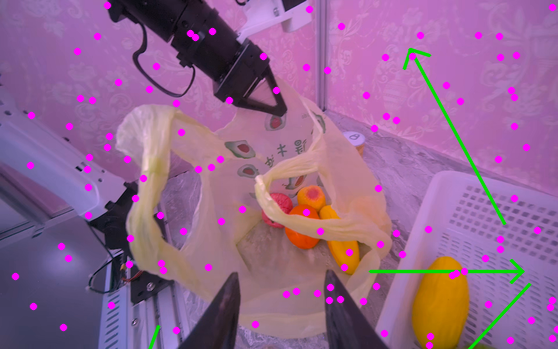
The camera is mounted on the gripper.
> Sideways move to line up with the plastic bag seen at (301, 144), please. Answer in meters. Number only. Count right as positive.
+0.04
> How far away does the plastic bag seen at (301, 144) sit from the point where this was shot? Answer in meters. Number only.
0.33
